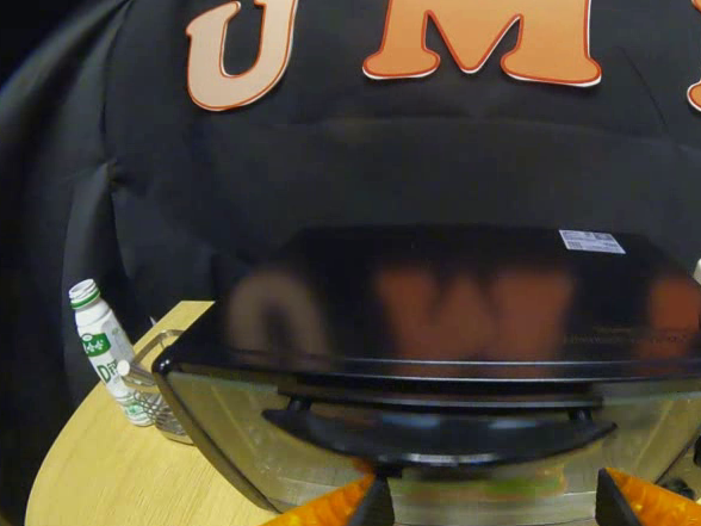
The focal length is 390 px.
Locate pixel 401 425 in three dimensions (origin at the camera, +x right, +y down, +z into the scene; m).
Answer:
(0.016, 0.067, 0.131)

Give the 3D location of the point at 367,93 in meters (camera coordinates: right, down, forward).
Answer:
(0.003, -0.297, 0.554)

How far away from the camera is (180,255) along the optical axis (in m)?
0.841

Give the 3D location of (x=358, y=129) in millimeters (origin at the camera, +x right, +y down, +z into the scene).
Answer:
(-3, -237, 583)

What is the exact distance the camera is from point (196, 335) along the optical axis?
7.53 inches

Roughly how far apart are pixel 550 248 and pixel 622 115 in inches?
15.35

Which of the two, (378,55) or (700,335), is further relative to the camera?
(378,55)

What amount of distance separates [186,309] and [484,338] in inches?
24.01

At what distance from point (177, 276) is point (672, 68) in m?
1.057

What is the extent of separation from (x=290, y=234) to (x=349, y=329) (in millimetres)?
551

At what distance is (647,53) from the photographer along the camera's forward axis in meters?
0.372

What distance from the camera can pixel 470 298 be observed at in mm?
186

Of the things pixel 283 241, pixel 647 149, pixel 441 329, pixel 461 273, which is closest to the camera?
pixel 441 329

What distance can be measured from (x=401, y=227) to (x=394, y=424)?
20.8 centimetres

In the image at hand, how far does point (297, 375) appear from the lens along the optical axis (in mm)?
151

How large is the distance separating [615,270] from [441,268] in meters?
0.109

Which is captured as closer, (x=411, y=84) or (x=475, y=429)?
(x=475, y=429)

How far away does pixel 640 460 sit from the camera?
125 mm

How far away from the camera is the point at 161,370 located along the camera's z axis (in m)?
0.173

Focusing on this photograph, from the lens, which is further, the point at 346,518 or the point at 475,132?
the point at 475,132

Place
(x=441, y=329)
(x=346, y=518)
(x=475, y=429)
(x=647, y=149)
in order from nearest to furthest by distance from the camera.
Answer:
(x=346, y=518) < (x=475, y=429) < (x=441, y=329) < (x=647, y=149)

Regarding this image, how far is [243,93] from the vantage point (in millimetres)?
628

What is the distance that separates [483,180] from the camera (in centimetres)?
54.6
